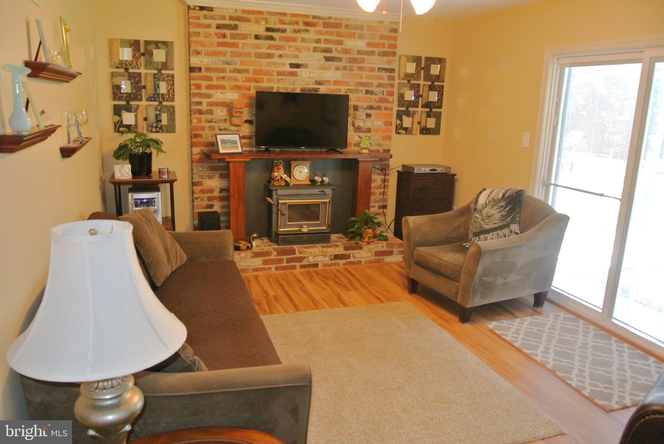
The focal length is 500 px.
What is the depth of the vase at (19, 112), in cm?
205.0
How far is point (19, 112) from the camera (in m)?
1.997
